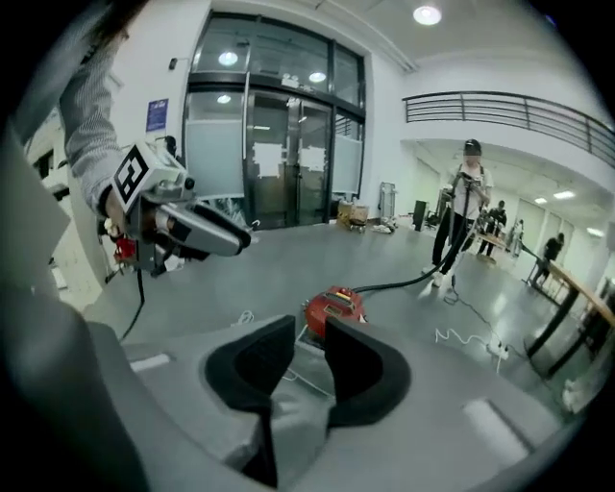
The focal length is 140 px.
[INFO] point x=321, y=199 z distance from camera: 2.89 m
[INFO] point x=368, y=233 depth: 2.77 m
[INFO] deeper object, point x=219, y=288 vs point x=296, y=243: Point x=296, y=243
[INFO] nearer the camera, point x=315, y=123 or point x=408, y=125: Point x=315, y=123
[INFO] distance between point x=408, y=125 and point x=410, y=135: 0.32 m
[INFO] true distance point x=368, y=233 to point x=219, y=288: 2.65 m
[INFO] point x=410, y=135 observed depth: 2.74 m
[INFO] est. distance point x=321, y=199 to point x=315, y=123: 1.47 m
